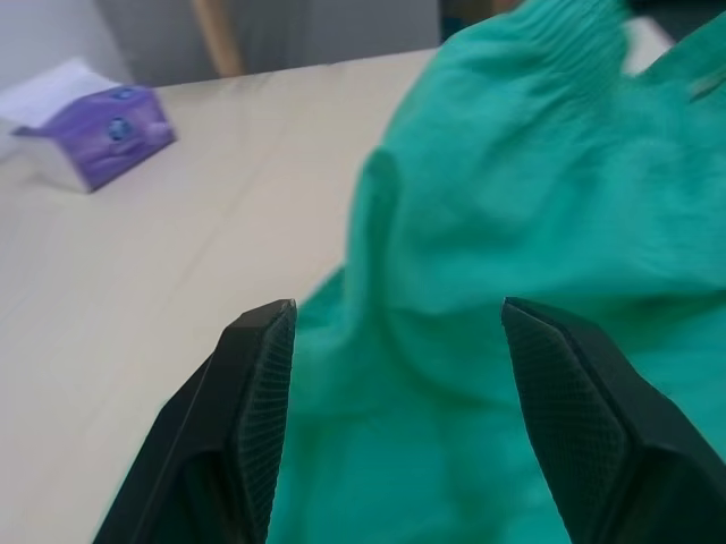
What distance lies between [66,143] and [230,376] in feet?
1.47

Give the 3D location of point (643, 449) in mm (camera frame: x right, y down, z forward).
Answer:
(37, 23, 58)

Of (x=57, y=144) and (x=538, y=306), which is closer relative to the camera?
(x=538, y=306)

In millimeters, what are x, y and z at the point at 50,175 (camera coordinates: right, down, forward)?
(-332, -107, 466)

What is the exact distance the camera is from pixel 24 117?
429mm

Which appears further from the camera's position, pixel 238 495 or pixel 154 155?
pixel 154 155

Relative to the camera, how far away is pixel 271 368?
7.9 centimetres

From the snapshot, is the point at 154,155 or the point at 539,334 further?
the point at 154,155

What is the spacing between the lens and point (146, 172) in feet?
1.44

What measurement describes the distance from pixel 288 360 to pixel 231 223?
25.9 cm

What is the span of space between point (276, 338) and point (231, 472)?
27 mm

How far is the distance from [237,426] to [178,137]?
1.661 feet

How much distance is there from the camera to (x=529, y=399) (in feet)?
0.29

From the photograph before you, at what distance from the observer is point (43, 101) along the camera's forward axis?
0.42m

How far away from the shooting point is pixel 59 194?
0.44 meters

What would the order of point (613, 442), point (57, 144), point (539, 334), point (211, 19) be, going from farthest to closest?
point (211, 19), point (57, 144), point (539, 334), point (613, 442)

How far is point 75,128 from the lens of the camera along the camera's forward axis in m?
0.41

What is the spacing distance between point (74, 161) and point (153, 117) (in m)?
0.10

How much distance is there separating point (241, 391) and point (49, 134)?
1.547ft

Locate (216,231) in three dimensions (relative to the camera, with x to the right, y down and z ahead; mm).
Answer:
(-109, -33, 327)

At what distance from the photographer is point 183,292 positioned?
0.28 m

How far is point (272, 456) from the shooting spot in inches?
3.01

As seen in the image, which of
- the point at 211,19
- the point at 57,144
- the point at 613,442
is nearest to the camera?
the point at 613,442
